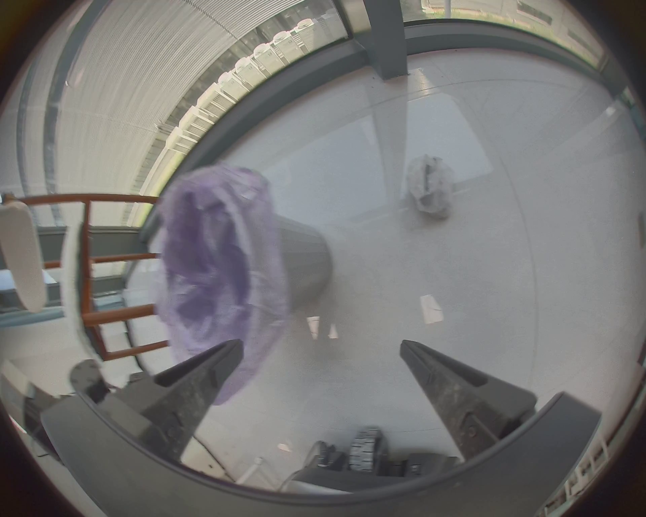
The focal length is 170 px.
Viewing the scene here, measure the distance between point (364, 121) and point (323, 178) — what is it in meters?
0.157

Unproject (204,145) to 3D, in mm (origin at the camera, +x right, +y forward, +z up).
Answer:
(-385, 442, 369)

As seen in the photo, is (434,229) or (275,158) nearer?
(434,229)

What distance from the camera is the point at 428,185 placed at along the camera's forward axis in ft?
0.660

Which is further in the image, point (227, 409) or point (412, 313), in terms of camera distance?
point (227, 409)

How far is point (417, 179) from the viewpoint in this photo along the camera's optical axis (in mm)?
220

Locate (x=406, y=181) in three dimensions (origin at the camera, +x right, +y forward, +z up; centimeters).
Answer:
(15.9, 29.0, 14.4)

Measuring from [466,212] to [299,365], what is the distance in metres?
0.508

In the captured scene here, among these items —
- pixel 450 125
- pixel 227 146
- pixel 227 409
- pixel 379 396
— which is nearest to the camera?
pixel 450 125

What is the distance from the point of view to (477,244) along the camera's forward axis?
0.249 metres

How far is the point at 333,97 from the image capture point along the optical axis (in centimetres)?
32.6

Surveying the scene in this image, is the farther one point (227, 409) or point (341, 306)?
point (227, 409)

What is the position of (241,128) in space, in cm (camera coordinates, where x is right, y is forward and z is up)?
(-23.1, 40.5, 37.6)

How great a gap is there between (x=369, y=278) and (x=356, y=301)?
55mm

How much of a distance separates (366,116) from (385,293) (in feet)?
1.225

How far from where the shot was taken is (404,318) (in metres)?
0.311

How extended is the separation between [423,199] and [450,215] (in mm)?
99

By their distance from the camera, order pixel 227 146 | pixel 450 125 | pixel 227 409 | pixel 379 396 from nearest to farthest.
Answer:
pixel 450 125
pixel 379 396
pixel 227 146
pixel 227 409

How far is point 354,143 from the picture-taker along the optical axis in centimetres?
32.1

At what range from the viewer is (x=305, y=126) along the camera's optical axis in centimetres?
35.9

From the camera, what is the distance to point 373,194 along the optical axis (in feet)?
1.042

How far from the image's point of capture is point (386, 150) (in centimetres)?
29.9

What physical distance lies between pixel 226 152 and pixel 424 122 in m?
0.556
